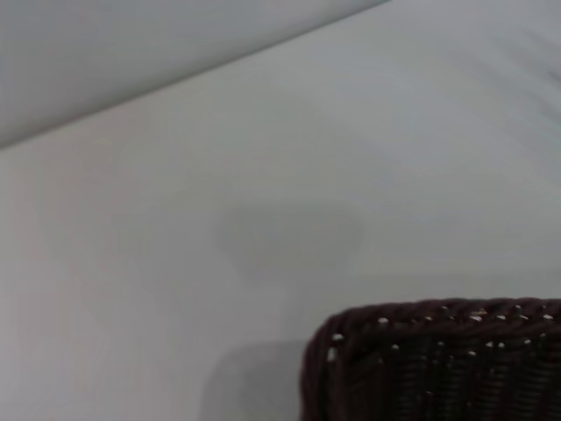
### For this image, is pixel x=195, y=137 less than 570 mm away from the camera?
Yes

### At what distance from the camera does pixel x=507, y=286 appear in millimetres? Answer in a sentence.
The depth of pixel x=507, y=286 is 393 mm.

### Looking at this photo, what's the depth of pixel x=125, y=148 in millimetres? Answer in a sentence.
The image puts pixel x=125, y=148 at a depth of 383 mm.

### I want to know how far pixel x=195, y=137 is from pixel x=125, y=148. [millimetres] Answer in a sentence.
Going straight from pixel x=195, y=137 to pixel x=125, y=148 covers 53 mm.

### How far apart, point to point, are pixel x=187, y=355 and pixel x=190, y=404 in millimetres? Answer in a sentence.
The distance from pixel x=187, y=355 to pixel x=190, y=404 is 27 mm.

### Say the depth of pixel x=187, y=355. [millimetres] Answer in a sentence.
Looking through the camera, pixel x=187, y=355 is about 299 mm away.

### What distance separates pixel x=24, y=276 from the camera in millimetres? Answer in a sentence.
The depth of pixel x=24, y=276 is 306 mm.

